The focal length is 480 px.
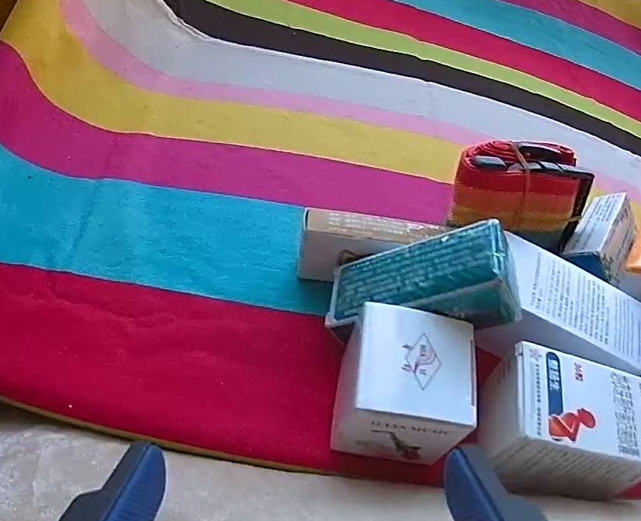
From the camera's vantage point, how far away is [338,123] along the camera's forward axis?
0.299 meters

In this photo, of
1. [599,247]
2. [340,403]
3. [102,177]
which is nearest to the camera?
[340,403]

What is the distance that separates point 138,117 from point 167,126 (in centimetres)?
2.2

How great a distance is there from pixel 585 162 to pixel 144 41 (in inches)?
13.38

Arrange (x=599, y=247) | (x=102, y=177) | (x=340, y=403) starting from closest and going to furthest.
(x=340, y=403)
(x=599, y=247)
(x=102, y=177)

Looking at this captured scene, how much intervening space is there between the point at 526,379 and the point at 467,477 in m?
0.068

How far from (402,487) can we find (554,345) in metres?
0.084

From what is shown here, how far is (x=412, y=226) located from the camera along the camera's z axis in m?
0.204

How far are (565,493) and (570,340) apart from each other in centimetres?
6.2

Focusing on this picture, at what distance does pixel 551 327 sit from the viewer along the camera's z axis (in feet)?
0.578

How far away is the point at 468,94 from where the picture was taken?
358 mm

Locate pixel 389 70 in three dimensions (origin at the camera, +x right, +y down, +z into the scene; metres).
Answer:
(0.055, -0.153, 0.360)

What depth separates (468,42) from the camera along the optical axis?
43.0 centimetres

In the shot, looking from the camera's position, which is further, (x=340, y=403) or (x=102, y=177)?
(x=102, y=177)

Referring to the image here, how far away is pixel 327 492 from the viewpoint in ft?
0.488

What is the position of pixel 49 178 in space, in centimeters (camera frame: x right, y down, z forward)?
(-14.9, -5.0, 23.3)

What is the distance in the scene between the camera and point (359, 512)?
0.135 meters

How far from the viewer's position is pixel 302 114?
299 millimetres

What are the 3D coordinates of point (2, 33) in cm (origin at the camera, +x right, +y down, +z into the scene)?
(-17.7, -13.7, 20.6)

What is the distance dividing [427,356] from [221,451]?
0.268ft

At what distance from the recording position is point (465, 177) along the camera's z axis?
0.205 meters

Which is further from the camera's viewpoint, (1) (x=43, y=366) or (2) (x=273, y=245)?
(2) (x=273, y=245)

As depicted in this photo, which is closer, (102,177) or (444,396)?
(444,396)
